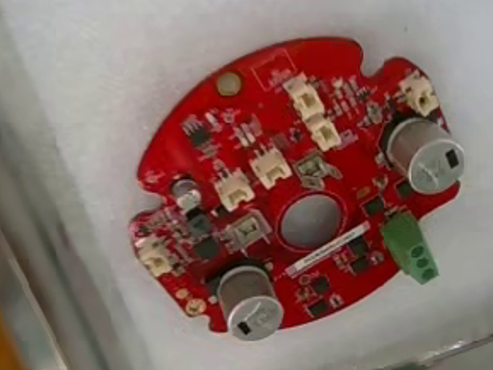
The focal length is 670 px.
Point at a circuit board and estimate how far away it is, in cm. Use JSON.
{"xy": [234, 169], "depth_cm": 17.6}
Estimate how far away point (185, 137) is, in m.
0.169
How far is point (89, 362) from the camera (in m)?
0.195
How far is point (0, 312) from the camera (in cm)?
17.2
